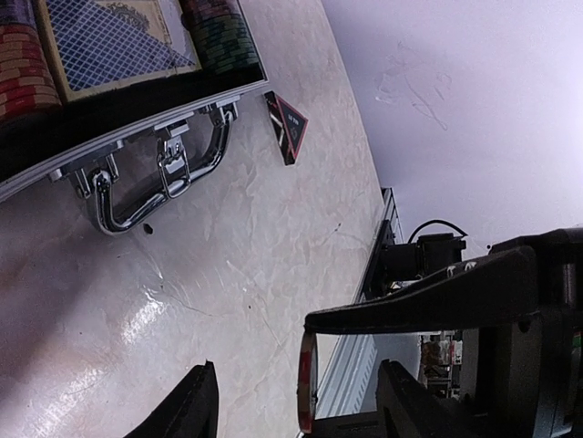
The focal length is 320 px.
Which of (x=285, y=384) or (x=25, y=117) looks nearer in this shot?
(x=25, y=117)

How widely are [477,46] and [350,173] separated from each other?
0.360 metres

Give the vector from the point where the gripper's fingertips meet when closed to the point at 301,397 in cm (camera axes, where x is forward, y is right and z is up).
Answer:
(-0.2, 0.2, -0.6)

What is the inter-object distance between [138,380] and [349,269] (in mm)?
306

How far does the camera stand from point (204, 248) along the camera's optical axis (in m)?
0.192

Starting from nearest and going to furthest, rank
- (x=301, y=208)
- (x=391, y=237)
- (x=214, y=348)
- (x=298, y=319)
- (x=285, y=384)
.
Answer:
(x=214, y=348)
(x=285, y=384)
(x=298, y=319)
(x=301, y=208)
(x=391, y=237)

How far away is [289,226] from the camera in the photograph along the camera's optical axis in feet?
0.936

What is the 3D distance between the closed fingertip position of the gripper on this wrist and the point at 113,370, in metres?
0.094

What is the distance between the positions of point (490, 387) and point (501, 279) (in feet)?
0.186

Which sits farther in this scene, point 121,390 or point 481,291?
point 121,390

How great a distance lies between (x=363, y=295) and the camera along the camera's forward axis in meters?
0.444

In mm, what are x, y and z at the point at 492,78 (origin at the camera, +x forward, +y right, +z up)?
(485, 375, 266)

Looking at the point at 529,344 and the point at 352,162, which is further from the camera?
the point at 352,162

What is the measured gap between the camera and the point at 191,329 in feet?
0.569

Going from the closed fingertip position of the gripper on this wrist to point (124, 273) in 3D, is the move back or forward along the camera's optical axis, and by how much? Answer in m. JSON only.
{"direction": "forward", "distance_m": 0.047}

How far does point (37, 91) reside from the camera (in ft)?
0.237

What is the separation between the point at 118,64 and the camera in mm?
119

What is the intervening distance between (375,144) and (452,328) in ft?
1.978

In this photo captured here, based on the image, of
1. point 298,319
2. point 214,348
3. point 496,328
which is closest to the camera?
point 496,328

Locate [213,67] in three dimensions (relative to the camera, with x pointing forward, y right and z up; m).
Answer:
(0.172, -0.047, 0.090)

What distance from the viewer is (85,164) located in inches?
3.96

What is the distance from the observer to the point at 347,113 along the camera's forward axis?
1.585 ft

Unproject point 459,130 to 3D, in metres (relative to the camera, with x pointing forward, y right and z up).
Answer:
(0.564, 0.330, 0.177)

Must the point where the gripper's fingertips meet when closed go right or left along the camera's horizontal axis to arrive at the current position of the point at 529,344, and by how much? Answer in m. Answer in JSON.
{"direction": "right", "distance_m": 0.075}

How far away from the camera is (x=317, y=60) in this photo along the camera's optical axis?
40.5 cm

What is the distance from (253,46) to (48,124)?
14.0 centimetres
